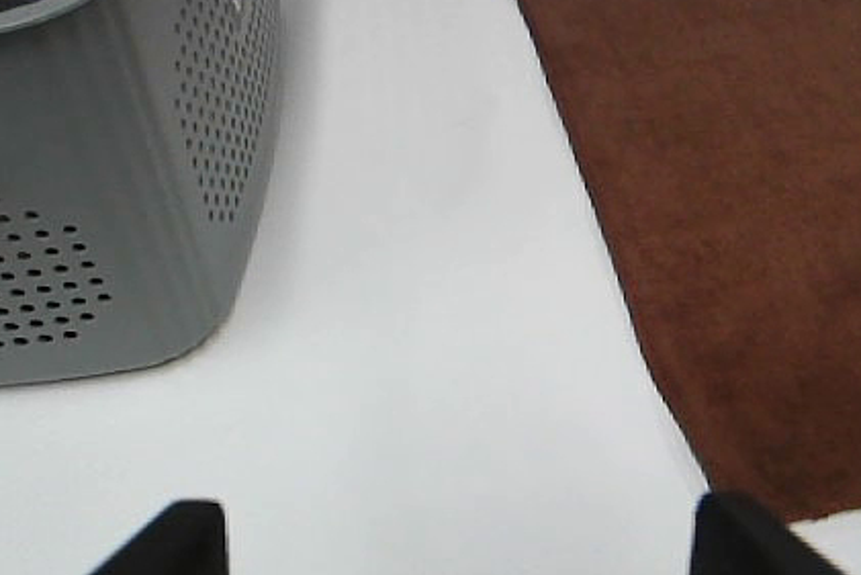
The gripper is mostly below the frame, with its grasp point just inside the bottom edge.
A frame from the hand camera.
- Where do I need to move, side to side and up and down, to be pointing at the grey perforated basket located at 97,119? A rough figure will do.
- left by 121 mm / up by 6 mm
- In gripper-forward terms, how far away is the grey perforated basket located at 97,119 from the tips? A rough figure will do.
- approx. 254 mm
